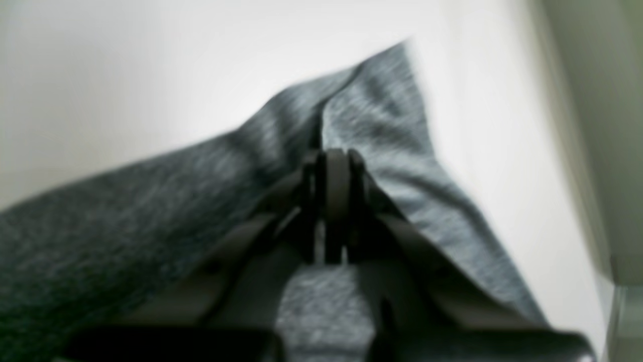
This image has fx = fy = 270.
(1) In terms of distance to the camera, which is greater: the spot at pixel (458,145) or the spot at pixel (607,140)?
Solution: the spot at pixel (607,140)
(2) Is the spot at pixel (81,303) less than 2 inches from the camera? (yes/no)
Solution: no
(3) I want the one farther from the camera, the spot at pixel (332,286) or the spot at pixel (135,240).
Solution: the spot at pixel (332,286)
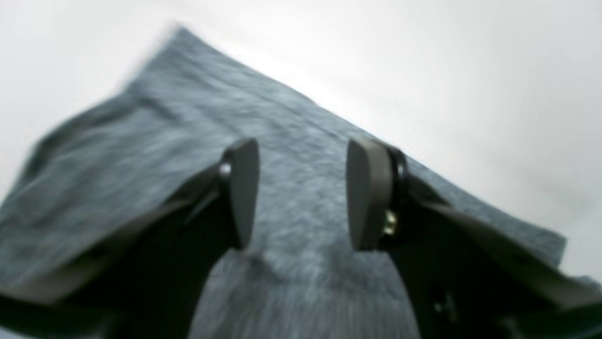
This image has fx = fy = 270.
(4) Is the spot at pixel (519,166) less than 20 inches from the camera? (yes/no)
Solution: yes
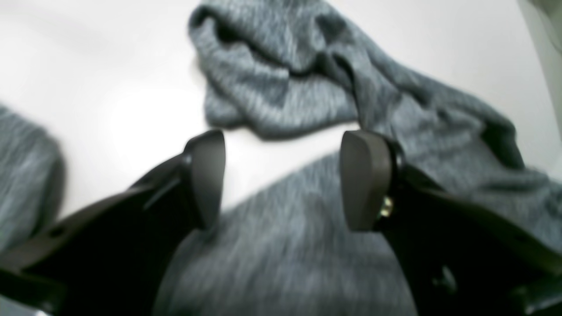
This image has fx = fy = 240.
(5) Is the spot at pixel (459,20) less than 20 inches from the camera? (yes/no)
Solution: yes
